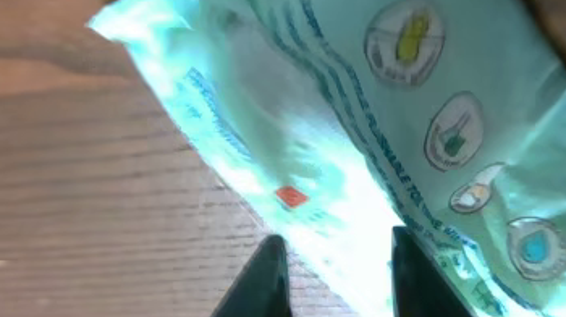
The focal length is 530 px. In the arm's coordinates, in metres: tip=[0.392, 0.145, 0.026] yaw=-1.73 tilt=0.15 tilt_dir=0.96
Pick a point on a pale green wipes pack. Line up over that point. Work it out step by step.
Pale green wipes pack: pixel (427, 104)
Where the gripper would land: (342, 179)
Offset right in the picture ≈ 0.018 m
Offset up in the picture ≈ 0.028 m
Picture right, in the arm's axes = (cos(yaw), sin(yaw)) = (cos(-1.73), sin(-1.73)) = (-0.159, -0.987)
Picture up, in the arm's axes = (-sin(yaw), cos(yaw)) = (0.987, -0.159)
Move = offset right × picture right + offset up × picture up = 0.018 × (-0.159, -0.987) + 0.028 × (0.987, -0.159) = (0.025, -0.022) m
Target = tip + move = (0.392, 0.145) + (0.025, -0.022) = (0.417, 0.123) m
Distance to move = √(0.025² + (-0.022)²) = 0.033 m
Lined up already (within 0.02 m)? 0.033 ≥ 0.02, so no
